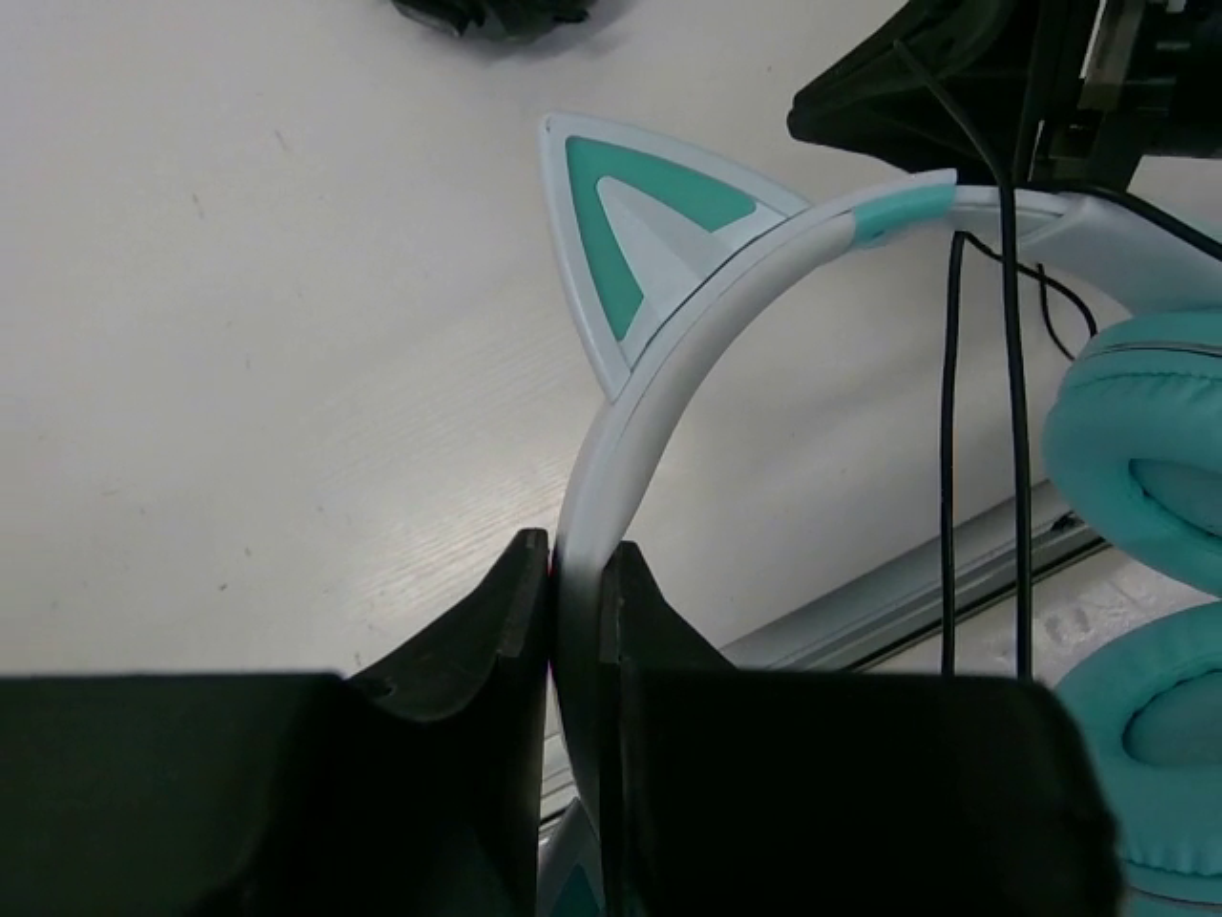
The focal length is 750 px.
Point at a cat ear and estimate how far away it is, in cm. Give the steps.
Position in the image: (652, 211)
Edges: (543, 134), (696, 289)
Apparent span = √((696 - 543)² + (289 - 134)²) = 218 px
True span ≈ 3.8 cm
Distance = focal length × true span / apparent span = 750 × 3.8 / 218 = 13.1 cm
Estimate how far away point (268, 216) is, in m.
0.439
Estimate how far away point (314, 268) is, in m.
0.434
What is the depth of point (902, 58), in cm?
20.7
